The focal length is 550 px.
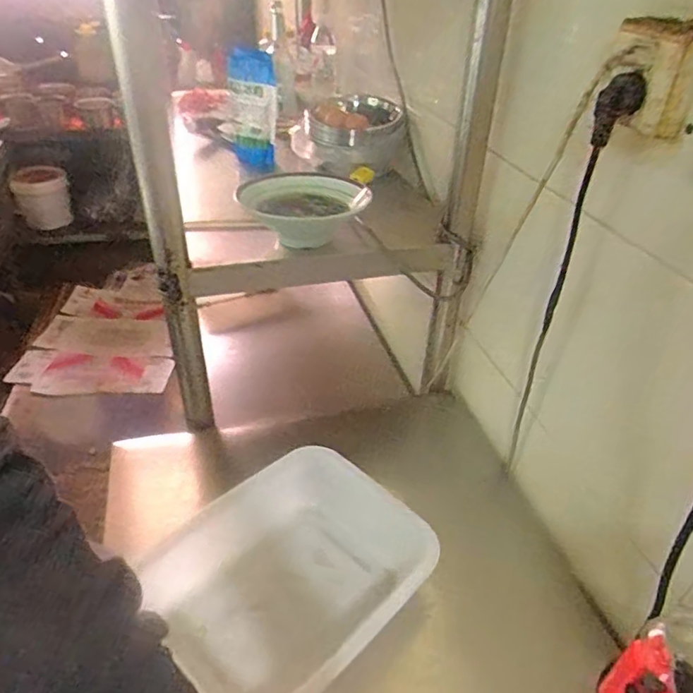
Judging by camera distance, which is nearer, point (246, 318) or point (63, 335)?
point (246, 318)

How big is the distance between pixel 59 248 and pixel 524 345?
96.50 inches

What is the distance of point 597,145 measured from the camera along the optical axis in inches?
21.82

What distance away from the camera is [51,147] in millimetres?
2438

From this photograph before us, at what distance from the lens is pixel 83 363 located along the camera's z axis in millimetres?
2274

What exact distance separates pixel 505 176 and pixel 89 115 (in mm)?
2142

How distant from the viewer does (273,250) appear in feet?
2.739

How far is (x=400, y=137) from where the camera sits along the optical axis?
1073 mm

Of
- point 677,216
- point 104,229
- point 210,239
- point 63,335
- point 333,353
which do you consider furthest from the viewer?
point 104,229

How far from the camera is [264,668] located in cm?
61.9

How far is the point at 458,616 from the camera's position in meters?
0.741

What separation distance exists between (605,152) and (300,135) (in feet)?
2.247

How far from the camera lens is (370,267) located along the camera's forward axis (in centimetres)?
84.6

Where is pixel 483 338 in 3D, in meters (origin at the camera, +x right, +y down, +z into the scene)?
(0.218, -0.013, 0.880)

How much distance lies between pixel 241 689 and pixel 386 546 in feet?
0.768

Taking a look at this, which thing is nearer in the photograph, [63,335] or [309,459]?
[309,459]

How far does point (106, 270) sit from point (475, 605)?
247.8cm

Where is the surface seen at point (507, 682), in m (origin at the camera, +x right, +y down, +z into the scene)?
(0.193, 0.401, 0.662)

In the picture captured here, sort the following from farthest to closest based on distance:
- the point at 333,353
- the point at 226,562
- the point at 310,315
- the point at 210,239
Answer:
1. the point at 310,315
2. the point at 333,353
3. the point at 210,239
4. the point at 226,562

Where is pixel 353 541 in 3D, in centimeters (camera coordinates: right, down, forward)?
(1.0, 26.0, 74.0)

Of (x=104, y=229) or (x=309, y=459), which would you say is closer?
(x=309, y=459)

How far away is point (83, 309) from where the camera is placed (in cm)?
262.7

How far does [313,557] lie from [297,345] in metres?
0.773
